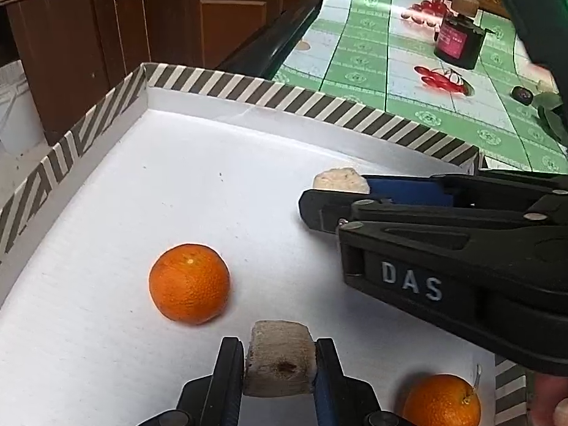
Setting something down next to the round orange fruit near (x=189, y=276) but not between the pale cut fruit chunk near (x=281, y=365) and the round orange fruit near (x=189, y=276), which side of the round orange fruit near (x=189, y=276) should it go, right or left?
left
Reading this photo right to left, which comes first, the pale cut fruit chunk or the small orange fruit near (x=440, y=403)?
the small orange fruit
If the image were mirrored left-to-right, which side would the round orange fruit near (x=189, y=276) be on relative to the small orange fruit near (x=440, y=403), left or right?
right
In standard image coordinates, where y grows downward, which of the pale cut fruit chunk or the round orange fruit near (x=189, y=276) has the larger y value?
the pale cut fruit chunk
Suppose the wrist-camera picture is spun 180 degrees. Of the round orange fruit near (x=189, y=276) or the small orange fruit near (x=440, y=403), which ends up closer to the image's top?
the small orange fruit
